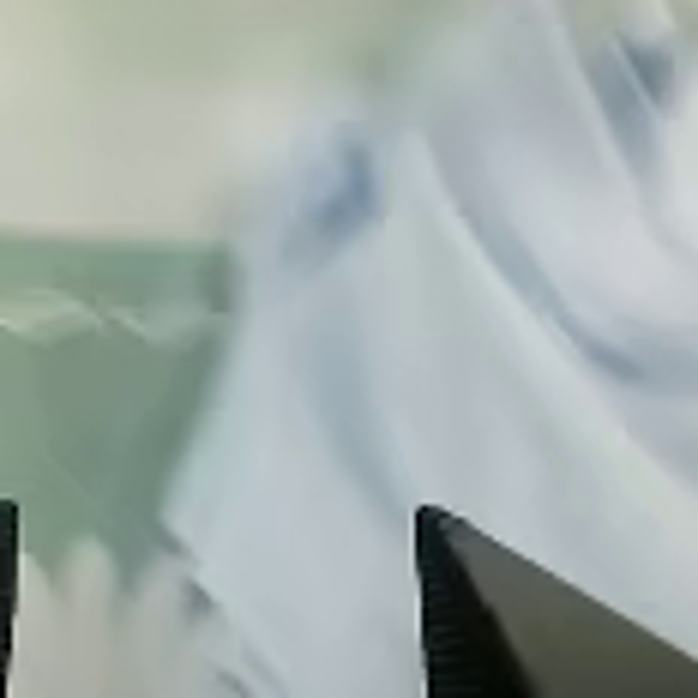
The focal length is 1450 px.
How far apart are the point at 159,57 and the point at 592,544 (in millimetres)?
184

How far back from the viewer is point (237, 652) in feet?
1.224

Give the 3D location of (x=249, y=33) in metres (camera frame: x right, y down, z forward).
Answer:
(-0.025, -0.081, 0.369)

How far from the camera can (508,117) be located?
40.4 cm

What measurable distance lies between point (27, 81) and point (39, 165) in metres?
0.020

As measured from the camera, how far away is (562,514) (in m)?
0.415

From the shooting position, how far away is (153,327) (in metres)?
0.362

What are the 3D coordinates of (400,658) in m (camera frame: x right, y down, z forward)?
(0.014, 0.084, 0.394)

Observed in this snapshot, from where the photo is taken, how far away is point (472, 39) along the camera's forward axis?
39.7cm

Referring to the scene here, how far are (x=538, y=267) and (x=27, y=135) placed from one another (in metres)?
0.149

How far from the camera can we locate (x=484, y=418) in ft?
1.326

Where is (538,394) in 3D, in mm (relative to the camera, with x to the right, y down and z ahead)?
(53, 13, 412)

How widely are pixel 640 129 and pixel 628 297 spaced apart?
0.049 metres

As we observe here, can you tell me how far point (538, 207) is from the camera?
409 mm

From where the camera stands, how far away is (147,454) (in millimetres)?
362

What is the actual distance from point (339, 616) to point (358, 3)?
0.163 m

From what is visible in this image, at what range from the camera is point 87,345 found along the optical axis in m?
0.354
